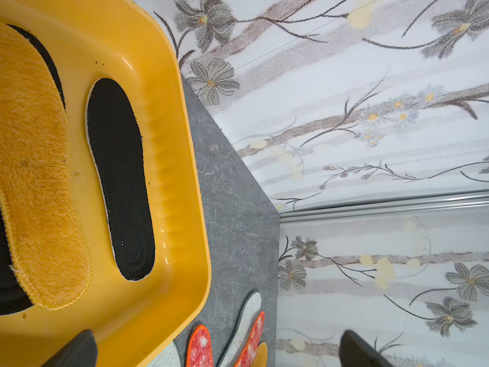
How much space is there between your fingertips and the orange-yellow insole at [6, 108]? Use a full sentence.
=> The distance separating the orange-yellow insole at [6, 108] from the fingertips is 23.5 centimeters.
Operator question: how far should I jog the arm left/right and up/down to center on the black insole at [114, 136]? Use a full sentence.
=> You point straight at the black insole at [114, 136] after moving 12.9 centimeters to the left and 3.3 centimeters up.
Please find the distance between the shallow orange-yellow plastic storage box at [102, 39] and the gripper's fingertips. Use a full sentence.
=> The shallow orange-yellow plastic storage box at [102, 39] is located 33.2 centimeters from the end effector's fingertips.
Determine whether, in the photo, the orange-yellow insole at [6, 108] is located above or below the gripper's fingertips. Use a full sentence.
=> The orange-yellow insole at [6, 108] appears above the gripper's fingertips in the photo.
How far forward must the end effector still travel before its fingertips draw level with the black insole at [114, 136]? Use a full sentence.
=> Ignoring sideways offset, the black insole at [114, 136] is ahead of the fingertips along the gripper's axis by 23.2 centimeters.
